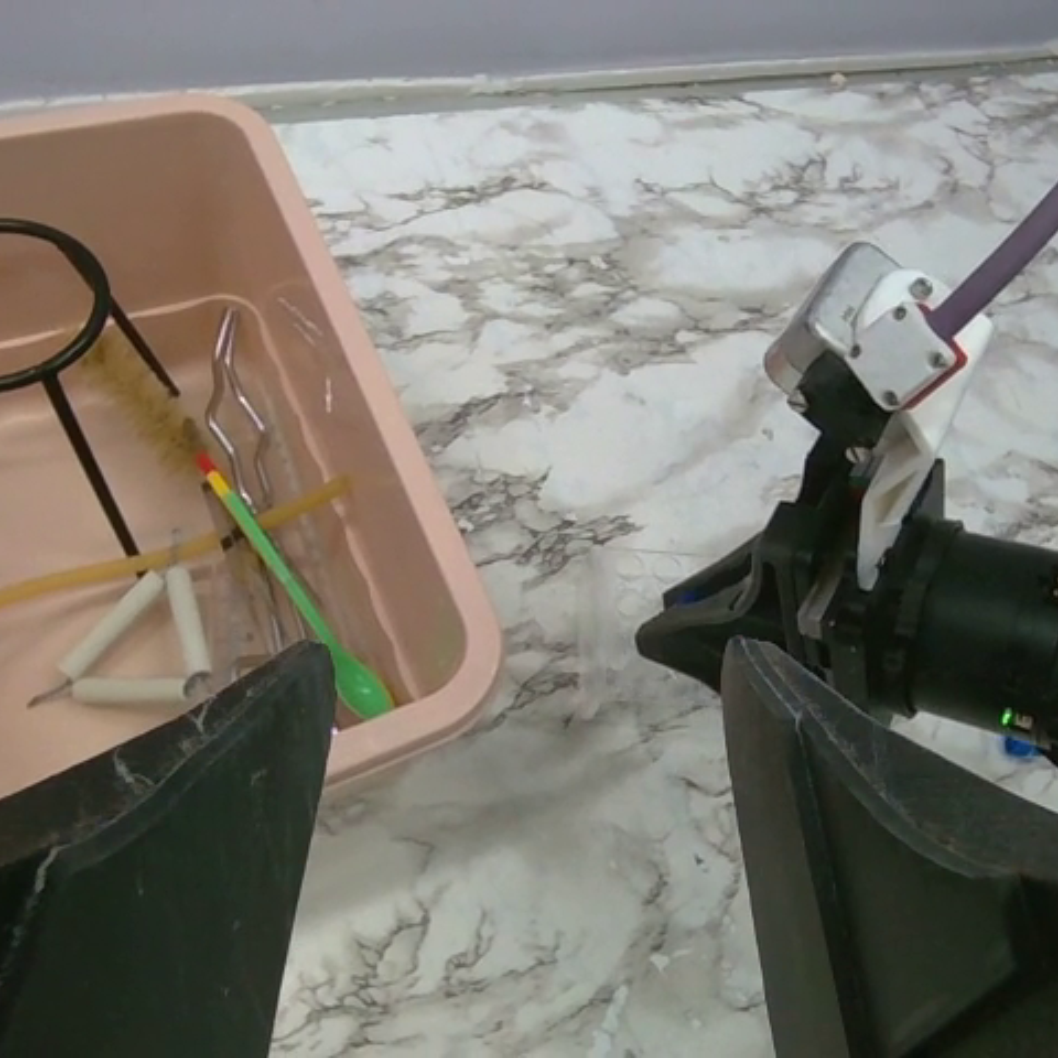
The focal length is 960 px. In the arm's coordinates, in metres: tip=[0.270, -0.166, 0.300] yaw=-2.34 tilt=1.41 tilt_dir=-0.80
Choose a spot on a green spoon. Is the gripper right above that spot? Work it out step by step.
Green spoon: at (360, 684)
Going straight down, the gripper lands at: (427, 939)
Offset right in the image ≈ -0.037 m
Offset up in the image ≈ 0.099 m
Image right, in the arm's axes = (cos(yaw), sin(yaw)) = (cos(-2.34), sin(-2.34)) = (-0.696, -0.718)
Image up, in the arm's axes = (-sin(yaw), cos(yaw)) = (0.718, -0.696)
Move = offset right * image right + offset up * image up = -0.037 * (-0.696, -0.718) + 0.099 * (0.718, -0.696) = (0.097, -0.042) m
Target = tip + move = (0.270, -0.166) + (0.097, -0.042) = (0.367, -0.208) m
Length of the move = sqrt(0.097^2 + (-0.042)^2) = 0.106 m
Lined up (within 0.02 m)? 0.106 >= 0.02, so no
